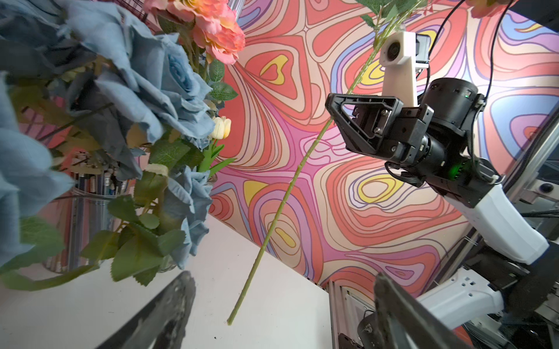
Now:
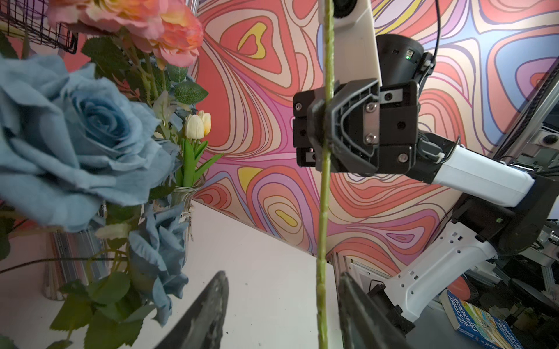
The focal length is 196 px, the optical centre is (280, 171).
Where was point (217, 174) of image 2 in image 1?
[223, 185]
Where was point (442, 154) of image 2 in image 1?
moved
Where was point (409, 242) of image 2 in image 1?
[408, 279]
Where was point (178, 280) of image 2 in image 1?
[198, 231]
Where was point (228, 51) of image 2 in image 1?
[251, 74]
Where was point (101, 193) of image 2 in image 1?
[171, 119]
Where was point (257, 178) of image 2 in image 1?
[261, 193]
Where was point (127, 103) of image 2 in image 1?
[191, 70]
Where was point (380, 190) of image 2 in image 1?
[381, 219]
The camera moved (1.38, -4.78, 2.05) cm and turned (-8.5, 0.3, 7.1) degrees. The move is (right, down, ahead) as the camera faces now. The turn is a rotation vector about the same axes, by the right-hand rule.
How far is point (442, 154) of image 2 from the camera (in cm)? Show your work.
In image 1: it moved, so can't triangulate
Depth by eye ≈ 24.8 cm
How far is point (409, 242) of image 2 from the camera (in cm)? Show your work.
In image 1: (408, 279)
Lens distortion: small, but non-square pixels can throw off triangulation
Depth by eye ≈ 68.5 cm
